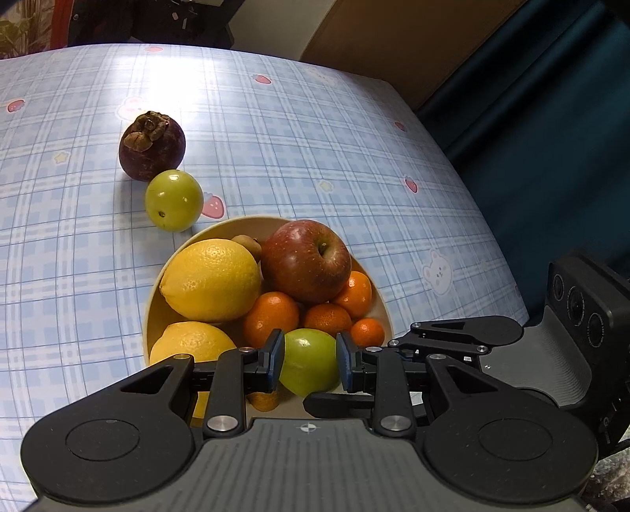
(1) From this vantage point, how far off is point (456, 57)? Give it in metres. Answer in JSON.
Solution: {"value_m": 0.49}
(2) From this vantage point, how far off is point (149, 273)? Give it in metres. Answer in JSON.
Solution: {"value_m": 0.19}
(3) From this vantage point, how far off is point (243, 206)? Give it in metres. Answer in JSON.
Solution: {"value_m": 0.26}
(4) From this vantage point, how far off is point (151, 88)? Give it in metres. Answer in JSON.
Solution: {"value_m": 0.26}
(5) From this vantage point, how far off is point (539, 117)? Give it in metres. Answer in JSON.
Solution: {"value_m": 0.39}
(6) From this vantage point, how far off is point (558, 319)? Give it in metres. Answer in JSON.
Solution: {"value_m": 0.14}
